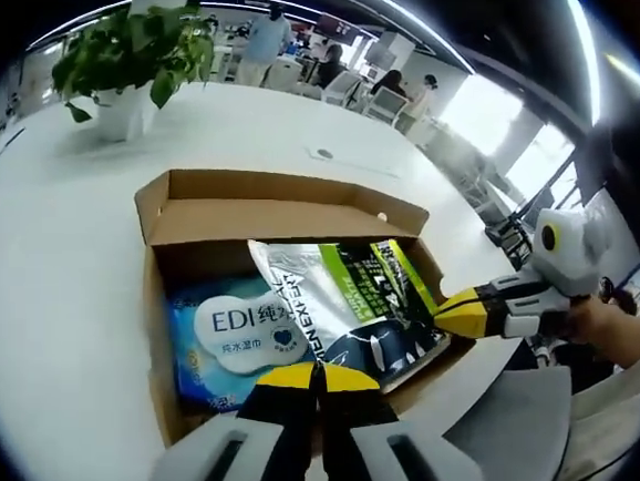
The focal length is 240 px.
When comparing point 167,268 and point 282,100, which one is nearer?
point 167,268

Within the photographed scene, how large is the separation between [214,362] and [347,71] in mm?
2659

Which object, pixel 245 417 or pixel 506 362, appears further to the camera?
pixel 506 362

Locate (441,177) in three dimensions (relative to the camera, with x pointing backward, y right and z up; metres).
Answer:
(-0.889, 0.522, 0.277)

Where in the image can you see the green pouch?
(342, 299)

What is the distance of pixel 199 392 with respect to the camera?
0.132 meters

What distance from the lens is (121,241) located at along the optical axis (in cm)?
21.2

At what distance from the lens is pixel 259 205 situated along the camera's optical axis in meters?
0.288

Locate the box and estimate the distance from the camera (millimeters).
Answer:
(165,299), 157 millimeters

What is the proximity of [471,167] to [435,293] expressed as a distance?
4813mm

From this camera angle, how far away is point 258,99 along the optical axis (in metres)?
0.699

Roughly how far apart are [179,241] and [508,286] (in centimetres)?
28.4

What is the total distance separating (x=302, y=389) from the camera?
76mm

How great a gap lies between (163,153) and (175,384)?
0.395m

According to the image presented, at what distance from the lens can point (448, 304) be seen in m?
0.180

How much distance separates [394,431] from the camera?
50 mm

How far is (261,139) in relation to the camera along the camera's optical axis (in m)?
0.492

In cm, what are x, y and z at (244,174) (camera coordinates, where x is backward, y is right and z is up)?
(-29.8, -10.3, 9.1)

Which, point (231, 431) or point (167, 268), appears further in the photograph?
point (167, 268)

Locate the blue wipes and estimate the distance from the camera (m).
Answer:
(230, 337), 0.171 m
